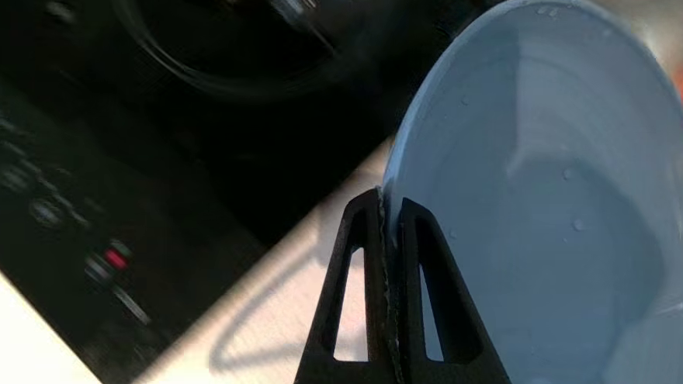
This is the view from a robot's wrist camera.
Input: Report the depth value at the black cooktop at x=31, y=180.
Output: about 30.6 centimeters
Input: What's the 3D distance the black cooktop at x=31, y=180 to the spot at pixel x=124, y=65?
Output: about 9.1 centimeters
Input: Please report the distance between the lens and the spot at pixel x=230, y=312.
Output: about 30.6 centimeters
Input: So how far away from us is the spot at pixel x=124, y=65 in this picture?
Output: about 32.4 centimeters
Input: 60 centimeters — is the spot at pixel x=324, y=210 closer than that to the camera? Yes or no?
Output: yes
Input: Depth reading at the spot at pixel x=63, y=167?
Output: about 30.9 centimeters
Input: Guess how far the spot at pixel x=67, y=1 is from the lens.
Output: about 32.7 centimeters
